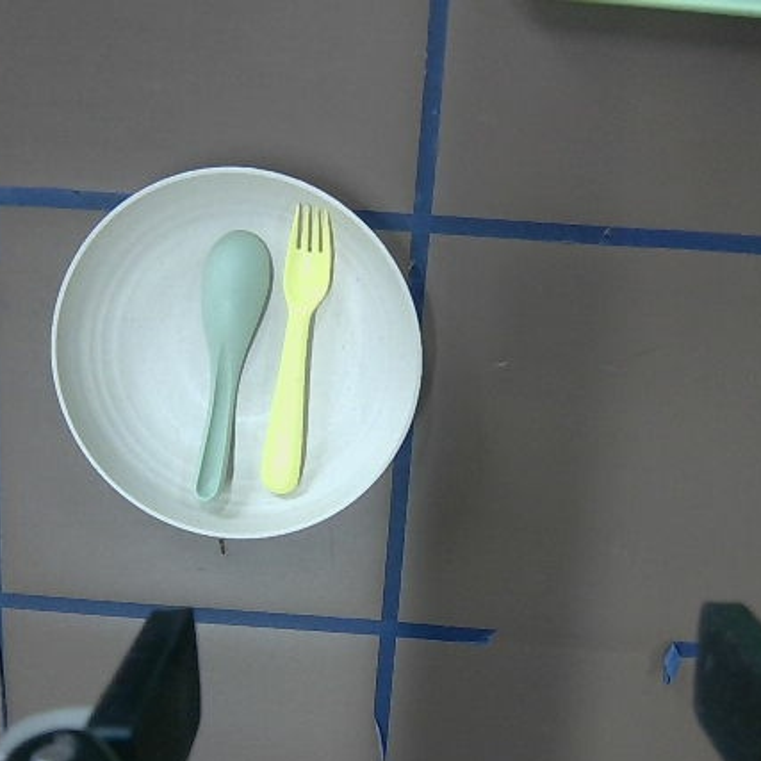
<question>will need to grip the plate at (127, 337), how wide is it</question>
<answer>around 19.6 centimeters</answer>
